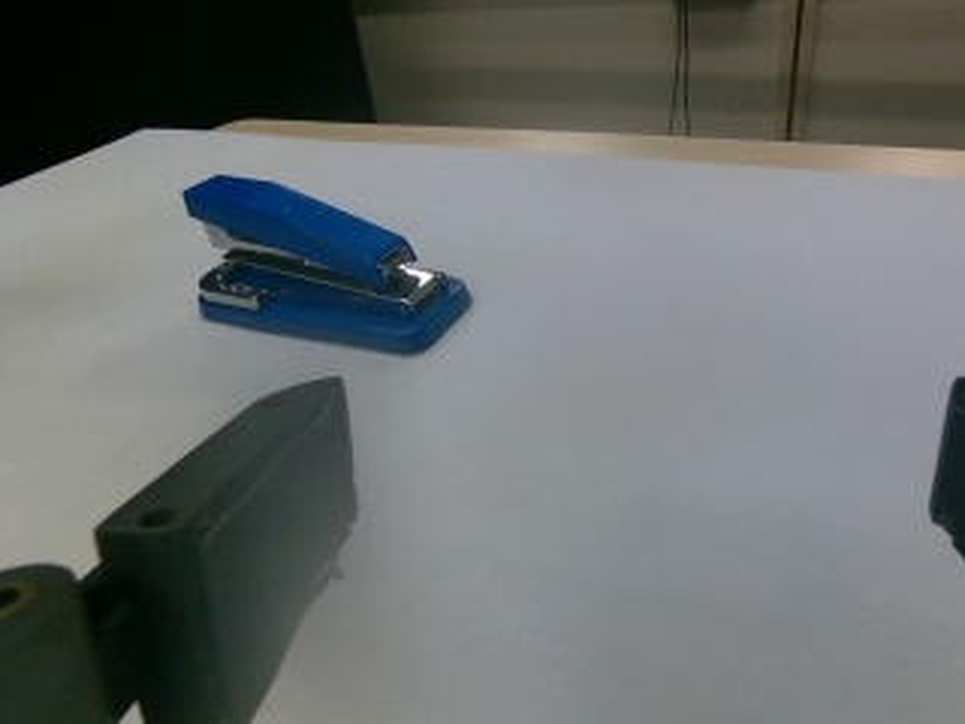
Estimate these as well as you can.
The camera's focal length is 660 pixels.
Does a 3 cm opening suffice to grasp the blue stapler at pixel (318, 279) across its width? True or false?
false
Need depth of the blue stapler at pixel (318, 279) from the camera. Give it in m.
Its depth is about 0.290 m.
